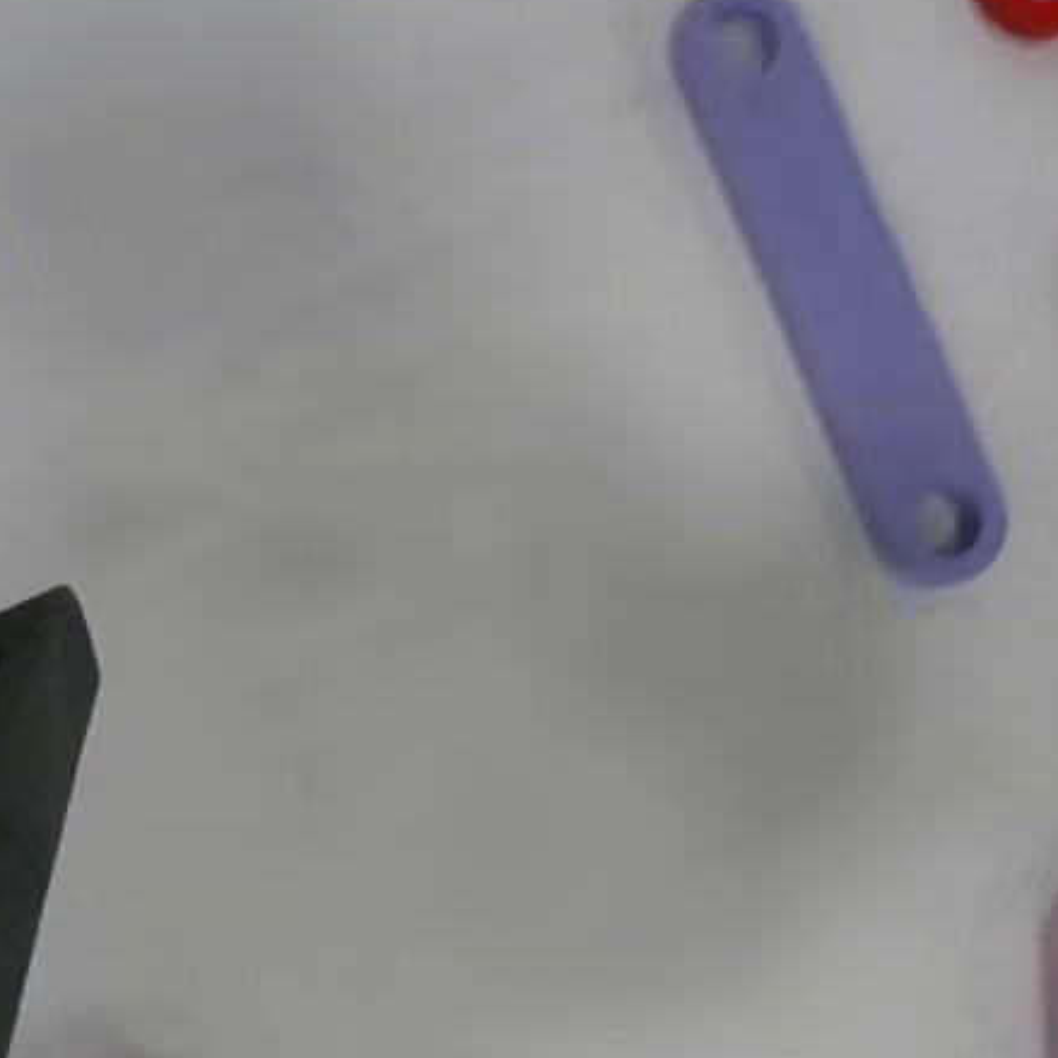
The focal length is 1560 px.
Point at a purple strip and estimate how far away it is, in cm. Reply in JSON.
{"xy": [839, 278], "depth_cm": 21.2}
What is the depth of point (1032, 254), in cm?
22.4
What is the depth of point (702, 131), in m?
0.21
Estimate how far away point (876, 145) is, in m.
0.22
